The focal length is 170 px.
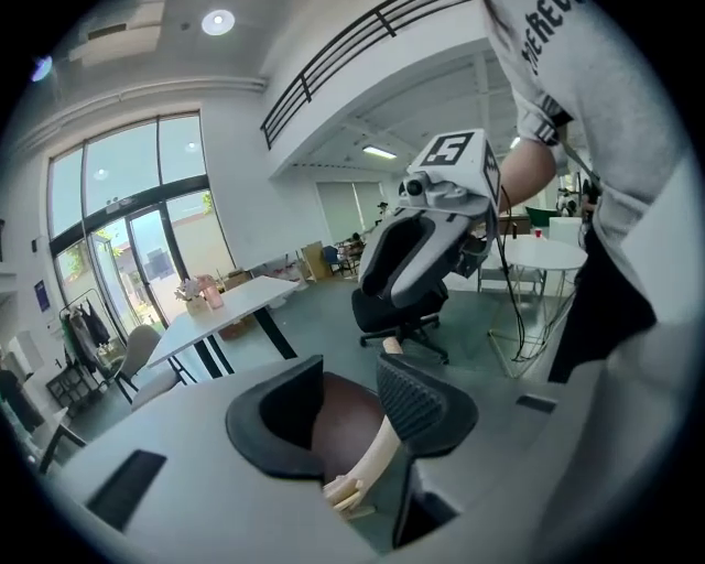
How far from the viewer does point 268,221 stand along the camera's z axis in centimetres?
321.6

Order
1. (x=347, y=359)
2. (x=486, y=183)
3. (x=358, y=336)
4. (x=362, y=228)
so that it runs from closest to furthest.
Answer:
(x=486, y=183)
(x=347, y=359)
(x=358, y=336)
(x=362, y=228)

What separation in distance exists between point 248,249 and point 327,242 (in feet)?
6.752

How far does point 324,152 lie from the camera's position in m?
3.257

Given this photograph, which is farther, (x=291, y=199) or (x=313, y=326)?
(x=291, y=199)

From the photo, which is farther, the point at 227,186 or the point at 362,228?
the point at 362,228

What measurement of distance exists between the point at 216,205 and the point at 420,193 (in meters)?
3.659

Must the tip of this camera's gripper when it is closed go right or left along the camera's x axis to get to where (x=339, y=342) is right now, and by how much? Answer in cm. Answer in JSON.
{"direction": "left", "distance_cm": 9.5}

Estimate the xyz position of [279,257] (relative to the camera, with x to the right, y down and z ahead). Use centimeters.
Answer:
(-134.4, -38.9, 303.0)

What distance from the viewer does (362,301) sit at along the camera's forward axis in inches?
44.25

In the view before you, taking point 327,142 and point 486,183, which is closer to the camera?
point 486,183

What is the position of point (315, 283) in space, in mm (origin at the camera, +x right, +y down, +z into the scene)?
(-692, 129, 3359)

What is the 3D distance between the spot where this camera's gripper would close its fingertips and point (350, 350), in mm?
1337

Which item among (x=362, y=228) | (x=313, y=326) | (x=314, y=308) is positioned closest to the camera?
(x=313, y=326)

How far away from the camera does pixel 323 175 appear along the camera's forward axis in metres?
4.150

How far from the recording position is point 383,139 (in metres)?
3.055

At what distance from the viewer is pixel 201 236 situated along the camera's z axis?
2515 millimetres

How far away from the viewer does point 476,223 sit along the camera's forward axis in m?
0.122

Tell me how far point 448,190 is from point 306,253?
3.768 metres

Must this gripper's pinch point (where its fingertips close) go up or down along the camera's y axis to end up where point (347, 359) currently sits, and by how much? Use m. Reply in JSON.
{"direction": "down", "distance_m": 0.605}

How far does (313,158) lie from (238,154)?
5.564 ft

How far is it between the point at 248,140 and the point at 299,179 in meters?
1.481

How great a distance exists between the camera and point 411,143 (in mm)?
3520

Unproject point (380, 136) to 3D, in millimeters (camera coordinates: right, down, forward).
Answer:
(618, -2787, 2642)

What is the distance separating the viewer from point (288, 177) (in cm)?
342.8

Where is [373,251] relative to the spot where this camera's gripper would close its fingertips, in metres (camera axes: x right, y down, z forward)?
(0.018, -0.081, 0.063)

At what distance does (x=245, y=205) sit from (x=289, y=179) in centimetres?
126.7
